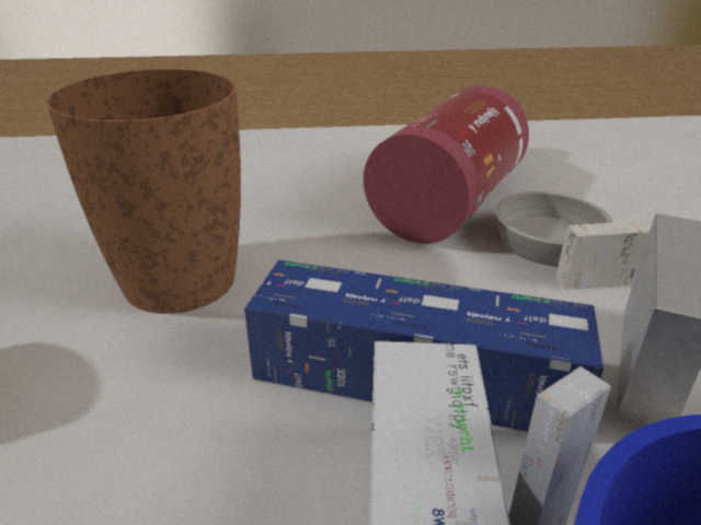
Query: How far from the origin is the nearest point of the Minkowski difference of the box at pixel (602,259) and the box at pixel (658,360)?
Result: 0.9 inches
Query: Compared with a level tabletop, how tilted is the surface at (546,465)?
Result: 90 degrees
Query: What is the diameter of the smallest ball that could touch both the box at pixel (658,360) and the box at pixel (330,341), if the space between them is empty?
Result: 0.6 inches
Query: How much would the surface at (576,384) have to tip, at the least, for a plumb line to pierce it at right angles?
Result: 0 degrees
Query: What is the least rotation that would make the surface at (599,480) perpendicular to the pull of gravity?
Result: 0 degrees
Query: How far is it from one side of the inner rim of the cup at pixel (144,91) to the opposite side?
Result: 3.2 inches
